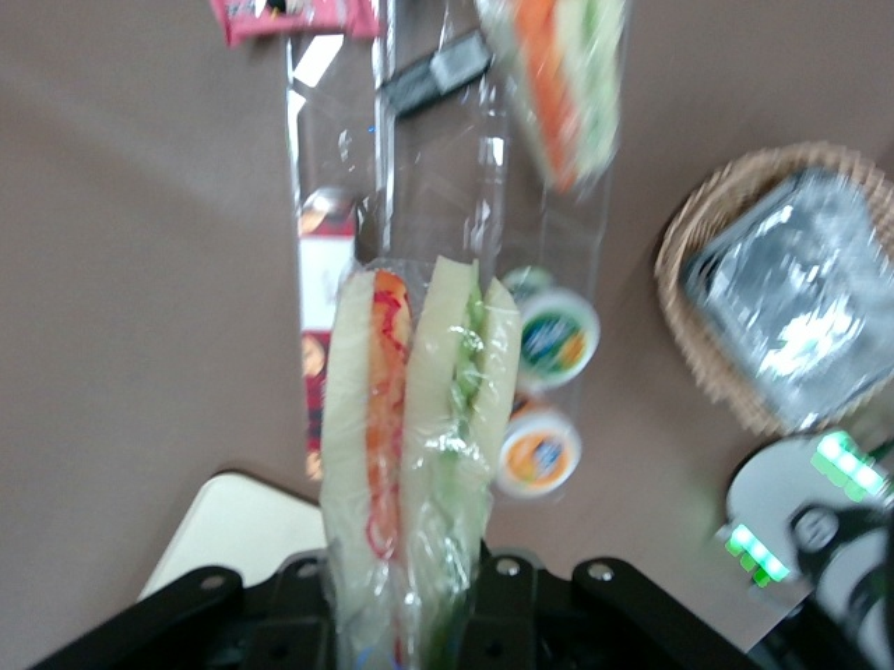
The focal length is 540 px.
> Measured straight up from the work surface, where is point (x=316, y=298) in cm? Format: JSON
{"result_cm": 11.2}
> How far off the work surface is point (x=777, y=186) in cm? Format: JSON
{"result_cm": 5.5}
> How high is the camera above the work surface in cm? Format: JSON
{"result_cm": 52.6}
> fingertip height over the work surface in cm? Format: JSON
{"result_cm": 40.0}
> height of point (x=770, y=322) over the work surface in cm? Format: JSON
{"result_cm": 7.5}
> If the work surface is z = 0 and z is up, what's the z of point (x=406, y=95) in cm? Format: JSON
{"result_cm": 14.0}
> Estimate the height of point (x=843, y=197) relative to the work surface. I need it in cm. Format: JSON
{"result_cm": 7.9}
